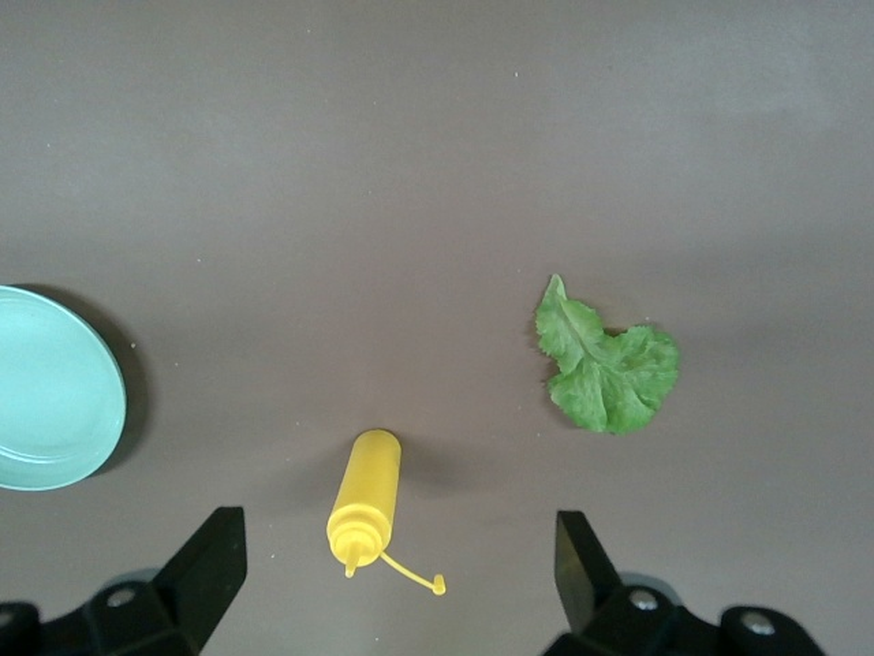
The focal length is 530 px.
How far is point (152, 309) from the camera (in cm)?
48.0
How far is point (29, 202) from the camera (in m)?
0.455
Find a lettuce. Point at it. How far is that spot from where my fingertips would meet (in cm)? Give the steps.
Where the fingertips would meet: pixel (405, 522), depth ≈ 16.4 cm
Lettuce: pixel (608, 376), depth ≈ 49.1 cm
Forward = object depth - fingertip depth = 49.1 - 16.4 = 32.7 cm
Right of the fingertips ≈ 16.7 cm
Down from the fingertips ≈ -1.7 cm
Total distance = √(forward² + right² + down²) = √(32.7² + 16.7² + (-1.7)²) = 36.8 cm
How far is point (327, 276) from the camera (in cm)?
47.4
